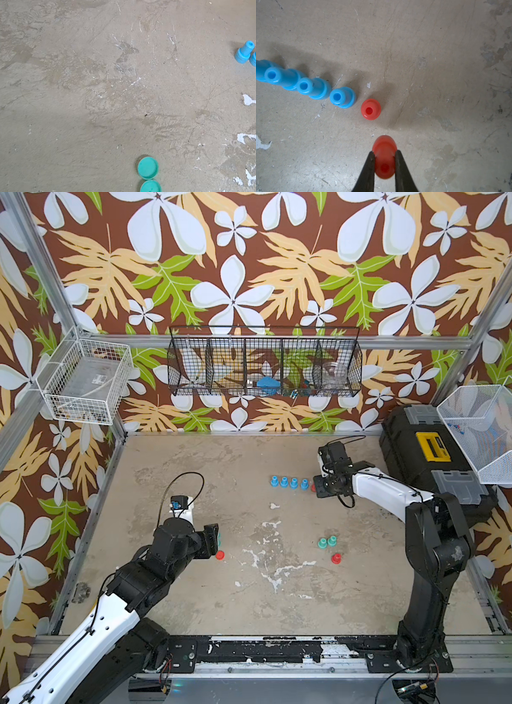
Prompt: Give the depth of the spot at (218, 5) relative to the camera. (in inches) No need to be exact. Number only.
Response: 17

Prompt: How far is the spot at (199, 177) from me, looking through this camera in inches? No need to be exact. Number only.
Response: 10

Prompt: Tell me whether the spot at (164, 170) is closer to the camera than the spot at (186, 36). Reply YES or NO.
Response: YES

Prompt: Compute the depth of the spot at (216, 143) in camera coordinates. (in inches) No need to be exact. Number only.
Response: 11

